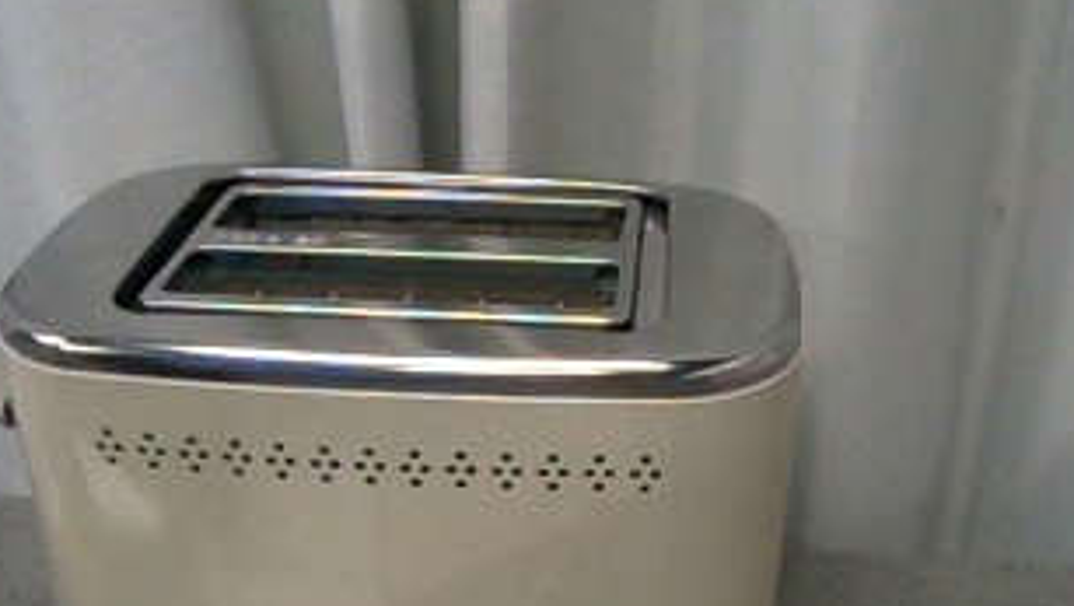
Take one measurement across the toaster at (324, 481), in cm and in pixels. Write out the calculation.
Physical size ≈ 23.6 cm
Endpoints: (30, 470), (785, 500)
Size in the image = √((785 - 30)² + (500 - 470)²) = 756 px
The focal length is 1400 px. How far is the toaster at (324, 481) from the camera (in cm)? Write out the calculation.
Distance = focal length · physical size / size in the image = 1400 · 23.6 / 756 = 43.7 cm
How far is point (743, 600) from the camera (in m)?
0.445
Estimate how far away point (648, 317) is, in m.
0.419
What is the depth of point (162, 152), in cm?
57.4
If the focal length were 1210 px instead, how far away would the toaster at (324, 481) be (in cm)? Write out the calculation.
Distance = focal length · physical size / size in the image = 1210 · 23.6 / 756 = 37.8 cm
